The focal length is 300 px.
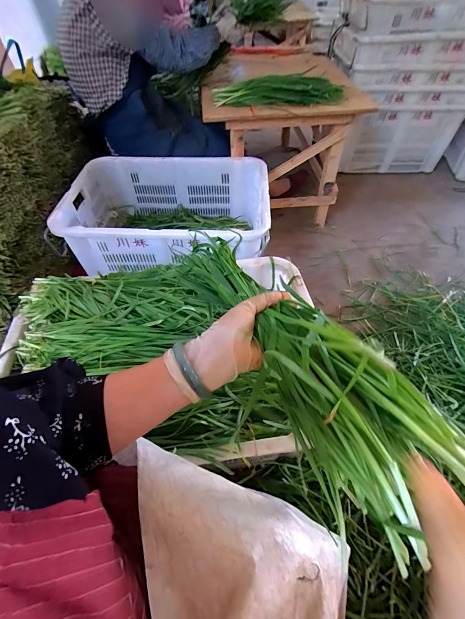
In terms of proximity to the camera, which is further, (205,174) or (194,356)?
(205,174)

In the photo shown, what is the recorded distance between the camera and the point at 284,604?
1.040 ft

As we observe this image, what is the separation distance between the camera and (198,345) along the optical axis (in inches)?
12.21

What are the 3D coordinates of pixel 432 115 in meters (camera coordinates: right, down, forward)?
(1.075, -1.042, 1.610)

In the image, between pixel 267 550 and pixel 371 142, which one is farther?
pixel 371 142

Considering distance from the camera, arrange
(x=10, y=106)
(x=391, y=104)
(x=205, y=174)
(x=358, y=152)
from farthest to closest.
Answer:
(x=358, y=152), (x=391, y=104), (x=205, y=174), (x=10, y=106)

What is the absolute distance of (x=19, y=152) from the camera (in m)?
0.896

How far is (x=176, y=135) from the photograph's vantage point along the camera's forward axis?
3.903 ft

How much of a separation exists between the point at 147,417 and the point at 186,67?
152.4 cm

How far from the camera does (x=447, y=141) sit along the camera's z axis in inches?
67.15

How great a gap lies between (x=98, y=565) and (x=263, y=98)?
1.322 metres

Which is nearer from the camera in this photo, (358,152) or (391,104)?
(391,104)

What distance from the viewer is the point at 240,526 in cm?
33.1

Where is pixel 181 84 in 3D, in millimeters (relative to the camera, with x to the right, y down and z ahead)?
(-237, -1038, 1384)

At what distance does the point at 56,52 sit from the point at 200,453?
2.492 m

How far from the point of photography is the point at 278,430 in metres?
0.528

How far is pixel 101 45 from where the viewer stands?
1054 mm

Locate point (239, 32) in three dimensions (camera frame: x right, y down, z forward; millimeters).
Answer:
(28, -1146, 1238)

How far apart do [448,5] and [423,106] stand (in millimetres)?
377

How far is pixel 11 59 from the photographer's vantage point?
136.4 centimetres

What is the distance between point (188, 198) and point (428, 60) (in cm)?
134.6

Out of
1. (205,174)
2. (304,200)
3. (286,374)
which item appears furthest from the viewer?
(304,200)

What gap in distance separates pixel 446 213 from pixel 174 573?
1.902m
